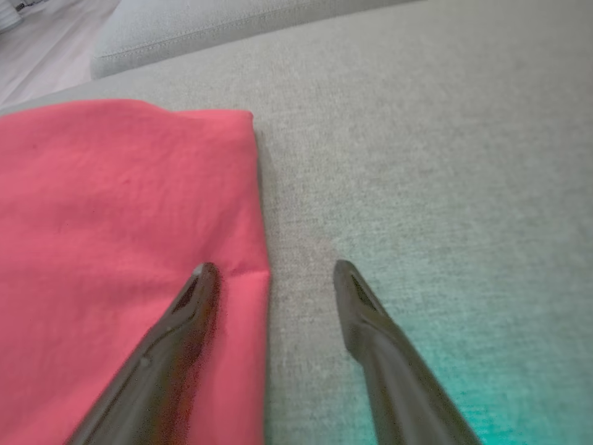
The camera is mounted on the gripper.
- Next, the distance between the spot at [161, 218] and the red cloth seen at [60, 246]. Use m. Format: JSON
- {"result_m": 0.032}
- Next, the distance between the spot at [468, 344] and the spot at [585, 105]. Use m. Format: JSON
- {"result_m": 0.126}
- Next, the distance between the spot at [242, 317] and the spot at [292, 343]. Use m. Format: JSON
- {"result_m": 0.017}
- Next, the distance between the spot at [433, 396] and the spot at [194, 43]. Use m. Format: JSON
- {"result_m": 0.486}
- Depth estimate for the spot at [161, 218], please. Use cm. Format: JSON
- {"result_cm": 9.7}
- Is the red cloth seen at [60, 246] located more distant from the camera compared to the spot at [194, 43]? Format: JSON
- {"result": false}
